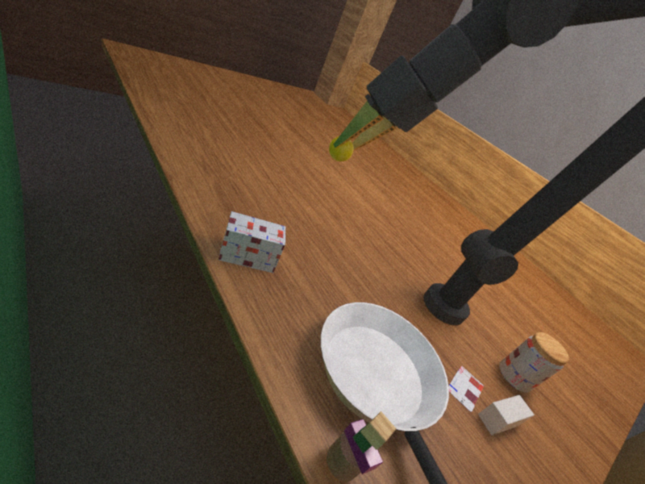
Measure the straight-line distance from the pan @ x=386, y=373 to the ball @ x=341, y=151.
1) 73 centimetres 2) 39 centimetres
2) 39 centimetres
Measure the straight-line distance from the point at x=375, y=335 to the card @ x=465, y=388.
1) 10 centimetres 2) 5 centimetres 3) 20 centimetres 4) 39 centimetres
3) 20 centimetres
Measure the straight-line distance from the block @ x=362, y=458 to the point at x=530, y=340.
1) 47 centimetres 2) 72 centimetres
1) 47 centimetres
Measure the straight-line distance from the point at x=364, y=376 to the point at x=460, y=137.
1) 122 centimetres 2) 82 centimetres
1) 122 centimetres
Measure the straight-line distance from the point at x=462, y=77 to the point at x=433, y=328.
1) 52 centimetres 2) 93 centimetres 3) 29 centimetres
1) 52 centimetres
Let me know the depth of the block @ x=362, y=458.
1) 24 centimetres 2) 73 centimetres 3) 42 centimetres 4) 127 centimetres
3) 42 centimetres
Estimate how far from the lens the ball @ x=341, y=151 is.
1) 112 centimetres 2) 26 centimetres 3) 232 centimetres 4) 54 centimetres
4) 54 centimetres
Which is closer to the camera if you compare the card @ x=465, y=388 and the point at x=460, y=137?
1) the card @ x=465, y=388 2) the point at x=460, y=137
1) the card @ x=465, y=388
